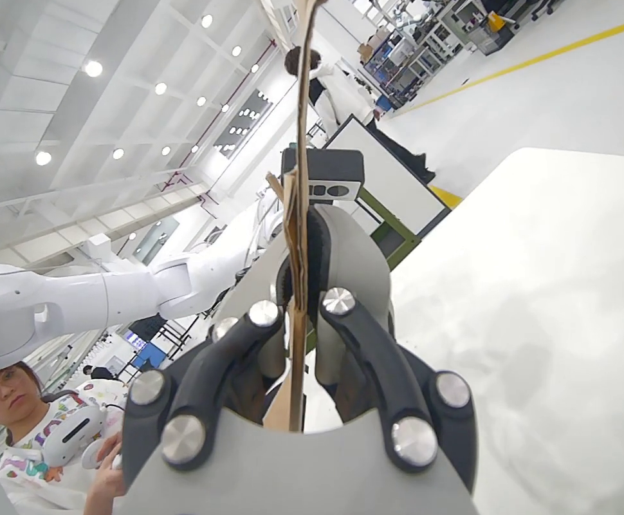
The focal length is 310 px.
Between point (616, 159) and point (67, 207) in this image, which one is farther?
point (67, 207)

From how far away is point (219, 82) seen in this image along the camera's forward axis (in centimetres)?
618.9

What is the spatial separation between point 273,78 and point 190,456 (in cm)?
721.2

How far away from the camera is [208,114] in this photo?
6.448 m

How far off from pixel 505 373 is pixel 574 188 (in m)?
0.255

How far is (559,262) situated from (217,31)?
6.591 metres

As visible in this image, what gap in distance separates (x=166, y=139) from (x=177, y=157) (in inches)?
18.96

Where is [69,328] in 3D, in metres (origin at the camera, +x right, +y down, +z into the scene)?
(-0.366, 0.108, 0.459)

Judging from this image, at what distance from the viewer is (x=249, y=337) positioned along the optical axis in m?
0.080

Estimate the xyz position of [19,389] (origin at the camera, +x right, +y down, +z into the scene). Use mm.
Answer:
(-755, 342, 773)

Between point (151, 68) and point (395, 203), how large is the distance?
519.1 centimetres

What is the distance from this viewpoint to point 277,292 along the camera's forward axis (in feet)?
0.322

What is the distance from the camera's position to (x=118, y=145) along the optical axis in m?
5.300

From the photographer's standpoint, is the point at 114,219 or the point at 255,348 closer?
the point at 255,348

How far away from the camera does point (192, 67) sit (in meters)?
5.287

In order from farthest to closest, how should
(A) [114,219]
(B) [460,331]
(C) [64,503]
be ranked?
(A) [114,219] → (C) [64,503] → (B) [460,331]

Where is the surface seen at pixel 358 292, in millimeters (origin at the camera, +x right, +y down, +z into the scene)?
(14, 11, 94)

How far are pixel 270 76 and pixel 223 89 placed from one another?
3.603 ft

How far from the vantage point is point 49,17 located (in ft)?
8.815

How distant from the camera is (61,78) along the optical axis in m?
3.382

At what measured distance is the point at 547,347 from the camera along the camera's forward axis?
28.2 centimetres

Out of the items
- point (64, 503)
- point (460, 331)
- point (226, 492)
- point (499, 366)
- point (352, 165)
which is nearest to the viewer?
point (226, 492)
